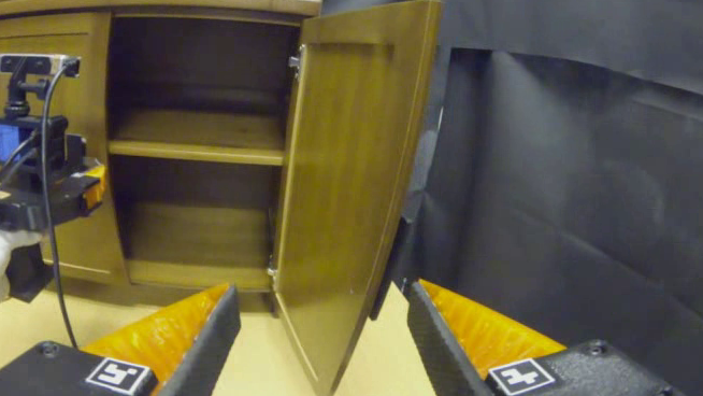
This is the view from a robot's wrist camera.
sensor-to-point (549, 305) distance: 59.9 centimetres
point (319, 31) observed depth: 29.3 centimetres
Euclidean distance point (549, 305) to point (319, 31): 70.2 centimetres
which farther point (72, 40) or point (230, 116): Point (230, 116)
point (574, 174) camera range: 56.3 centimetres
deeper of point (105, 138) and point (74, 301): Point (74, 301)
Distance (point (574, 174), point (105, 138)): 78.1 centimetres
